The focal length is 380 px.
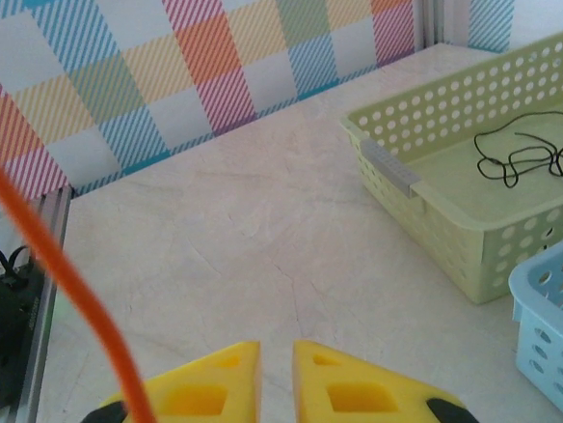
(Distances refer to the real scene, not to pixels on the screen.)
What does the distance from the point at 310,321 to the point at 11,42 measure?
1.813 ft

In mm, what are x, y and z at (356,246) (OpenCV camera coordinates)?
(68, 32, 350)

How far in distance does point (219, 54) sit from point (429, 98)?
1.224 feet

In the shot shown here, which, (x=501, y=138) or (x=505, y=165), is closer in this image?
(x=505, y=165)

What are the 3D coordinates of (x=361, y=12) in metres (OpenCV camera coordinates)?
(0.144, -0.357, 0.686)

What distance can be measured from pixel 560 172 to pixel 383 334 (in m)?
0.222

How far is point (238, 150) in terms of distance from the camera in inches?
22.35

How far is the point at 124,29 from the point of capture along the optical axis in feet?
1.826

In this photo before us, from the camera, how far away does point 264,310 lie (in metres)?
0.317

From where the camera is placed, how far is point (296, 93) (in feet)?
2.343

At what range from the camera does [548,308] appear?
171 mm

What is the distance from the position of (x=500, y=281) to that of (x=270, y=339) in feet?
0.556

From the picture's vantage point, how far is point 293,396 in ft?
0.833

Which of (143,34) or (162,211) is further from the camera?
(143,34)

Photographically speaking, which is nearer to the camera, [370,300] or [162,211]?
[370,300]

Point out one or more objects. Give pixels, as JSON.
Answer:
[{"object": "black cable", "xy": [530, 163]}]

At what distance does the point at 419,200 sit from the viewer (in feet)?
0.915

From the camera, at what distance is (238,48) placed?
2.078ft
